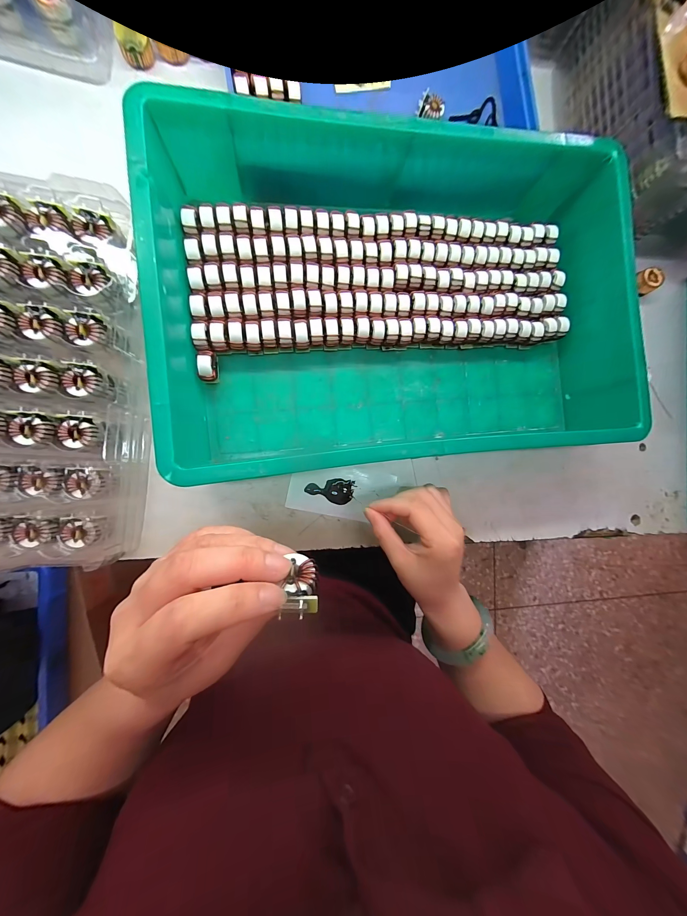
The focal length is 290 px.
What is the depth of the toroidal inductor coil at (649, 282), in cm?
35.7
